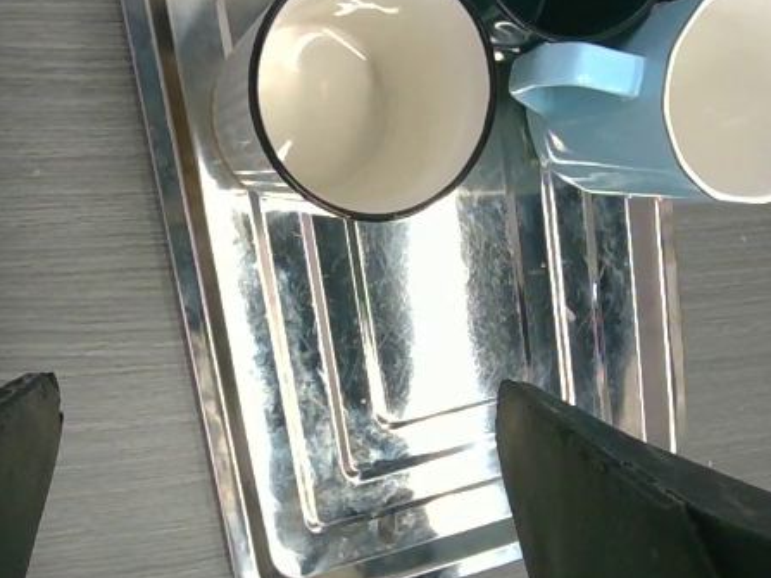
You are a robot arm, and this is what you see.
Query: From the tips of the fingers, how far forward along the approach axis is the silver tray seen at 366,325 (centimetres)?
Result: 14.3 cm.
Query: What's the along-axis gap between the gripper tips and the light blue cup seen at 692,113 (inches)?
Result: 6.9 in.
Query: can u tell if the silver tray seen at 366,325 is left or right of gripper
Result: Right.
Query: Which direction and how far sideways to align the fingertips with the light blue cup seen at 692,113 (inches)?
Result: 6.7 in right.
